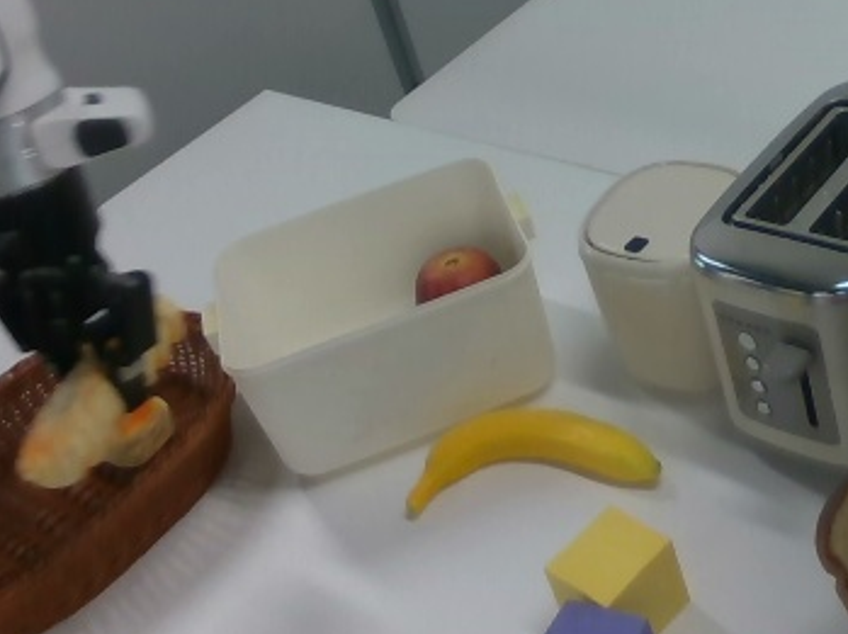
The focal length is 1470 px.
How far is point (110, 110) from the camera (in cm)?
93.2
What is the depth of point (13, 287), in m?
1.003
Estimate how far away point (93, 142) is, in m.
0.931
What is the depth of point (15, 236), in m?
0.930
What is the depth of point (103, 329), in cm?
98.0
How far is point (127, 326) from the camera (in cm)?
95.8
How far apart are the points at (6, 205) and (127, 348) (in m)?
0.121
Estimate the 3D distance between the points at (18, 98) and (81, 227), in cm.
9.6
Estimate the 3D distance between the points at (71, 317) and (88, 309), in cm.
1.2
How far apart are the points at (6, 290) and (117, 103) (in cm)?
17.2
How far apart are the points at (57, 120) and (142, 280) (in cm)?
11.9
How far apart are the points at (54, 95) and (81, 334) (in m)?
0.162
